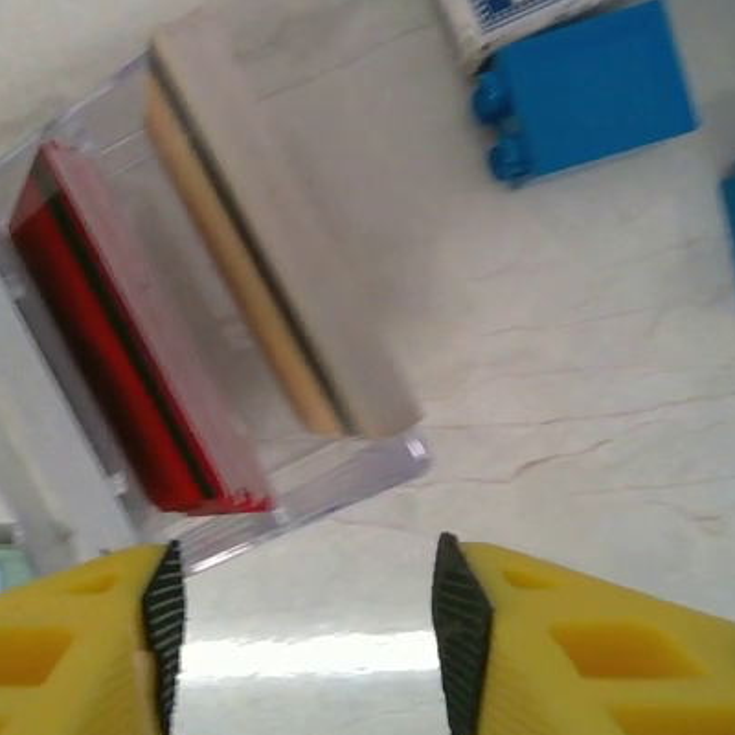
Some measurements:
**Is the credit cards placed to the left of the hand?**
Yes.

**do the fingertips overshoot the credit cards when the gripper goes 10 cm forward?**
Yes.

